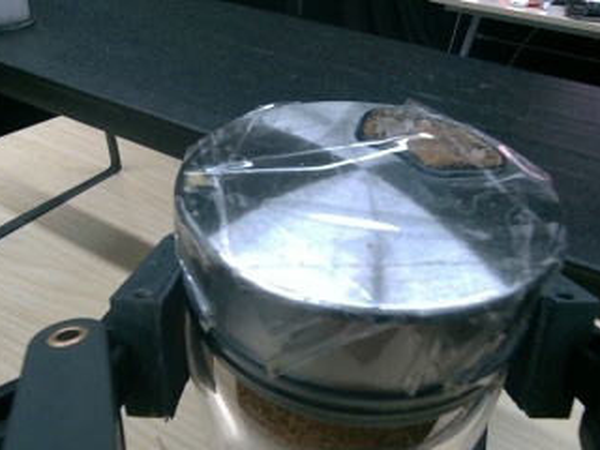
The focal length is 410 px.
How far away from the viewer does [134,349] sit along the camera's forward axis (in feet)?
0.227

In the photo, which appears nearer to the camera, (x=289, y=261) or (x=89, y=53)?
(x=289, y=261)

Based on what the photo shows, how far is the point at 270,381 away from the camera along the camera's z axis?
61 millimetres

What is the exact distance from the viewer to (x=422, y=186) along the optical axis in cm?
7.2

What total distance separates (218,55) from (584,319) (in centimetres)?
19.3

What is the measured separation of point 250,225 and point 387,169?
29 millimetres

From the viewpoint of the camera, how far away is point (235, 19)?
0.274m

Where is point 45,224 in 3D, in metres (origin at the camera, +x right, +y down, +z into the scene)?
(-0.246, -0.001, 0.389)

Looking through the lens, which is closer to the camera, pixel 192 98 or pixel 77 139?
pixel 192 98

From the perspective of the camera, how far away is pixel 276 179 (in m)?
0.072

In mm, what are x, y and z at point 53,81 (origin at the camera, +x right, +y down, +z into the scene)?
(-96, -56, 157)

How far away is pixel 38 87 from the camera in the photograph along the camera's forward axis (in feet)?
0.529

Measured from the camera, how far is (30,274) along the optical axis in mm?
338

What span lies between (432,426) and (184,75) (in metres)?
0.164

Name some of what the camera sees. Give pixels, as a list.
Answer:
- glass jar [368,244]

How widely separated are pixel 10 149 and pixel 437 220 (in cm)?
57.1

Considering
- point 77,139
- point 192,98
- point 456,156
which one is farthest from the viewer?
point 77,139

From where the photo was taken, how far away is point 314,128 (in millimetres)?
85
